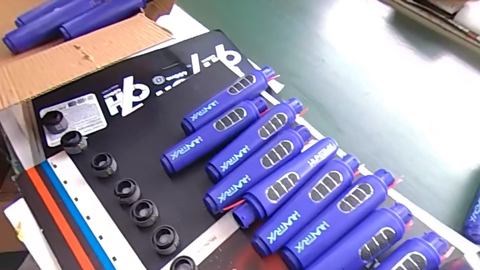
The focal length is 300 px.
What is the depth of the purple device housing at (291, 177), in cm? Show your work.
Opposite edges: (235, 221), (337, 144)
Actual span ≈ 16.7 cm
Span in pixels = sqrt((337 - 235)^2 + (221 - 144)^2) = 128 px
Depth = focal length * actual span / span in pixels = 300 * 16.7 / 128 = 39.1 cm
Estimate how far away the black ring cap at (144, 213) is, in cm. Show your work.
Opposite edges: (130, 212), (158, 212)
Actual span ≈ 3.5 cm
Span in pixels = 158 - 130 = 28 px
Depth = focal length * actual span / span in pixels = 300 * 3.5 / 28 = 37.5 cm
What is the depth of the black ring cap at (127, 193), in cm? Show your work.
Opposite edges: (113, 191), (140, 191)
Actual span ≈ 3.4 cm
Span in pixels = 140 - 113 = 27 px
Depth = focal length * actual span / span in pixels = 300 * 3.4 / 27 = 37.8 cm
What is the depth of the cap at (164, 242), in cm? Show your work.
Opposite edges: (165, 225), (165, 255)
Actual span ≈ 3.6 cm
Span in pixels = 255 - 225 = 30 px
Depth = focal length * actual span / span in pixels = 300 * 3.6 / 30 = 36.0 cm
